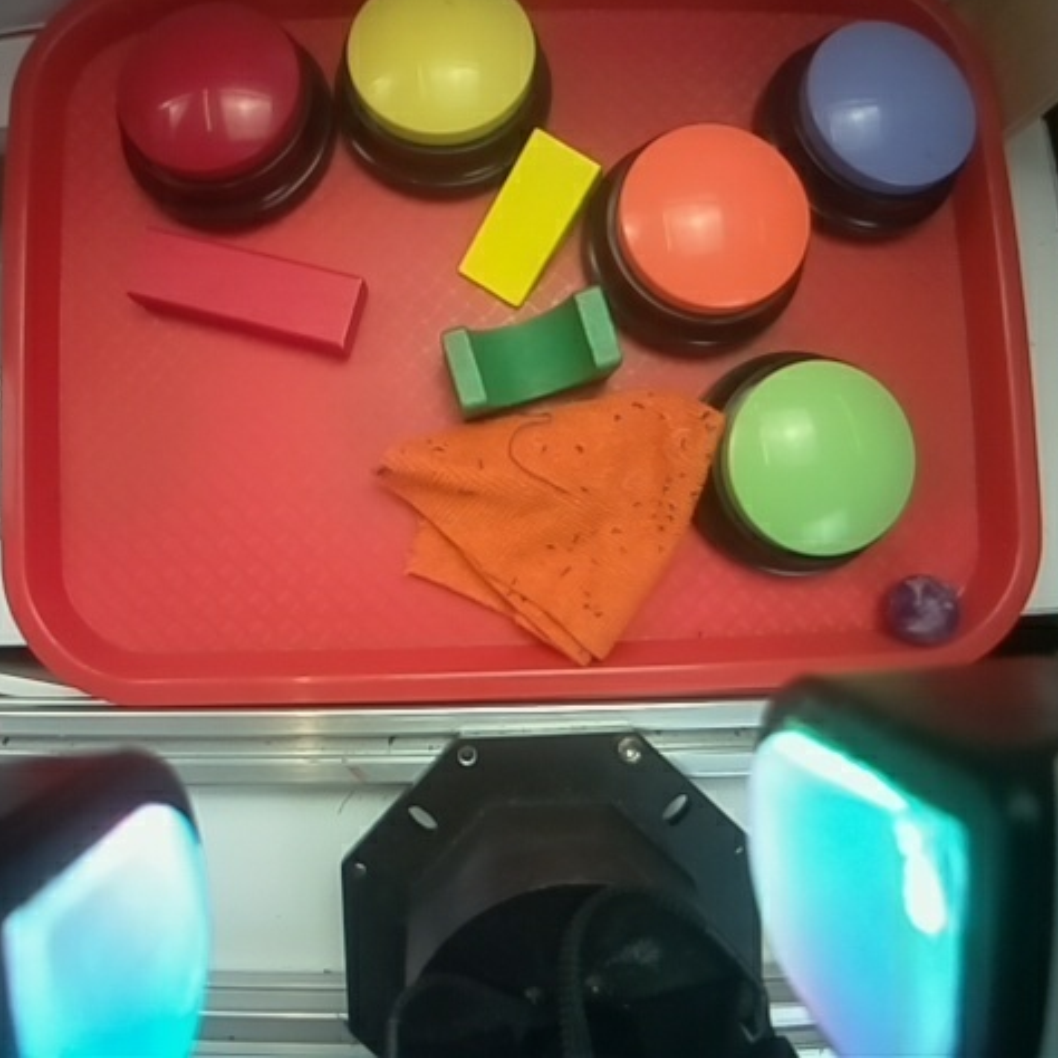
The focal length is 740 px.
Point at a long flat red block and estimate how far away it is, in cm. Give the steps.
Location: (248, 291)
Endpoints: (234, 327), (253, 253)
Span in pixels = sqrt((253 - 234)^2 + (327 - 253)^2) = 76 px
Real span ≈ 2.9 cm
Distance from the camera = focal length * real span / span in pixels = 740 * 2.9 / 76 = 28.2 cm
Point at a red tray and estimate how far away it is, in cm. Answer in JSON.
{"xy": [210, 568], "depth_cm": 28.7}
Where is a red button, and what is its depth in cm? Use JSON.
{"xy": [213, 94], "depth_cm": 25.8}
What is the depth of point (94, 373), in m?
0.292
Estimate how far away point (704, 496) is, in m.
0.281
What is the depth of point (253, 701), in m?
0.276
